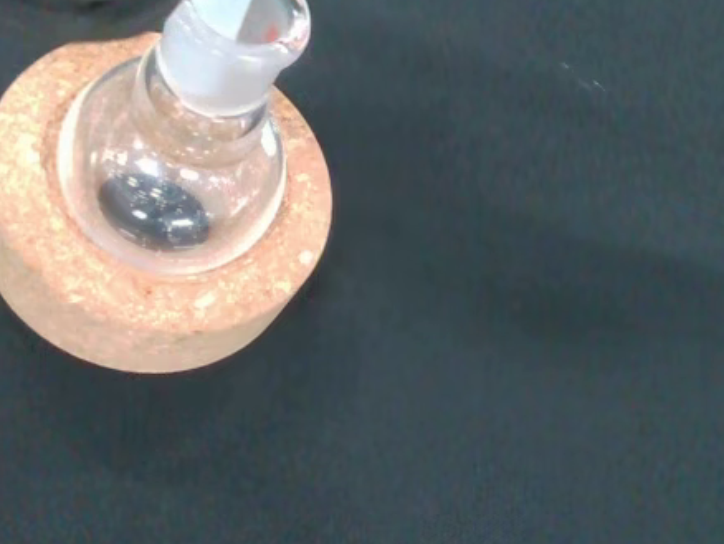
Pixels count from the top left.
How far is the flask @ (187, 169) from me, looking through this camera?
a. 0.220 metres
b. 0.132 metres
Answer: a.
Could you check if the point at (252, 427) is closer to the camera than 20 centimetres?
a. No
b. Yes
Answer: a.
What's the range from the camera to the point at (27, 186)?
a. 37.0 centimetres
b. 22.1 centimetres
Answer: b.
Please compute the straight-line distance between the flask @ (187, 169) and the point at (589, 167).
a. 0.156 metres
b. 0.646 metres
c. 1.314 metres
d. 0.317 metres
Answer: a.
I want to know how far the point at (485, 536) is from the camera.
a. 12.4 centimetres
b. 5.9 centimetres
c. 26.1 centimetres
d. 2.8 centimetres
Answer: c.
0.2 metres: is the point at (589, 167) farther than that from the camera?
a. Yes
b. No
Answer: a.
